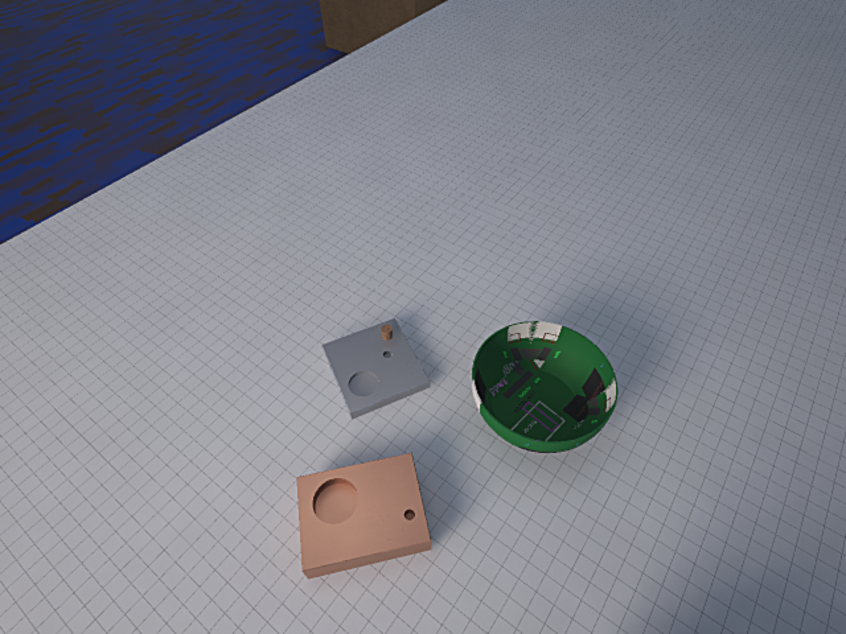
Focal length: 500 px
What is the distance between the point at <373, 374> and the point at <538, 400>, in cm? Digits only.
11.4
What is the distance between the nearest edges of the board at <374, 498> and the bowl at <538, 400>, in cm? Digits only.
4.8
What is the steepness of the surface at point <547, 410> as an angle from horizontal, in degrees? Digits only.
0
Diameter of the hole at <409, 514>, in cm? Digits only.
0.6
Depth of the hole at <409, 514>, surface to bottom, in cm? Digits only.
0.6
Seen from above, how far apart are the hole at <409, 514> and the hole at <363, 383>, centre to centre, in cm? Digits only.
9.7
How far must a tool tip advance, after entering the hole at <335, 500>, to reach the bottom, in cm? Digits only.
0.8
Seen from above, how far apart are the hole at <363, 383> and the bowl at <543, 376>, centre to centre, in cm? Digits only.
11.6
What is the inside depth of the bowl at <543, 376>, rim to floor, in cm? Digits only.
3.5
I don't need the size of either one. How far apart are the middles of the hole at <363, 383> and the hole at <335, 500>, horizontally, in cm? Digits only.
8.3
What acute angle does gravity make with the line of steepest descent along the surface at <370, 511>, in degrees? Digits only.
90
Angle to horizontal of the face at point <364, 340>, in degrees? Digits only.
0
